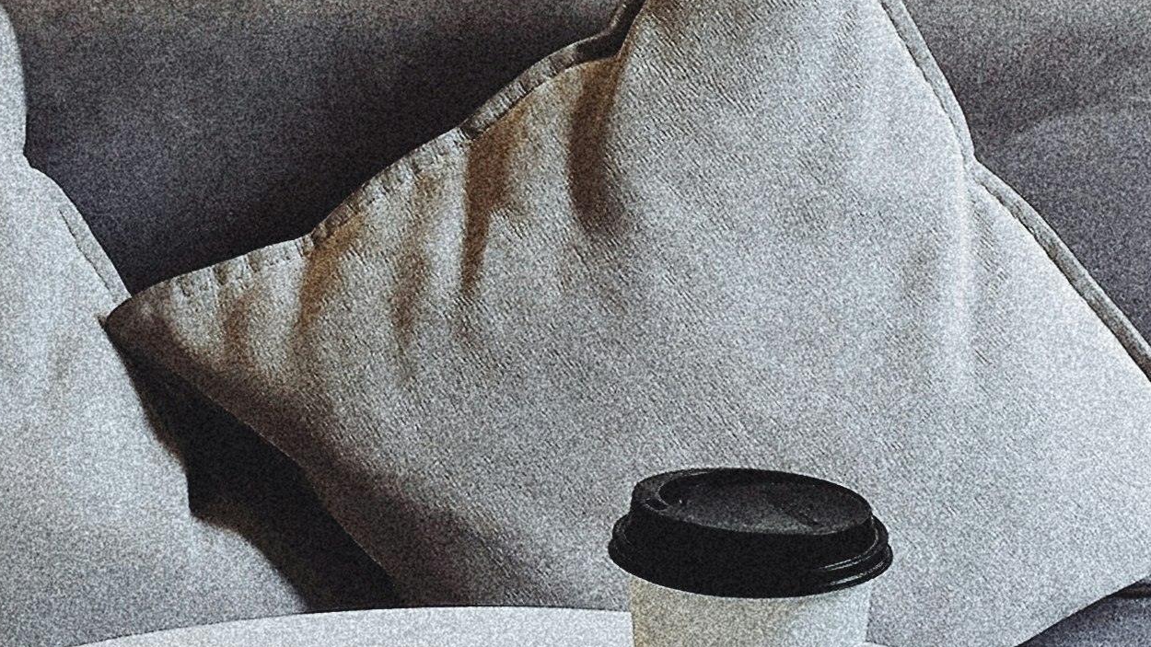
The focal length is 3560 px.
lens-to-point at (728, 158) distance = 1.7 metres
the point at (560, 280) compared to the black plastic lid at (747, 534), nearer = the black plastic lid at (747, 534)
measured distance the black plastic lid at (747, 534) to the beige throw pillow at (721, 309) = 0.6 metres
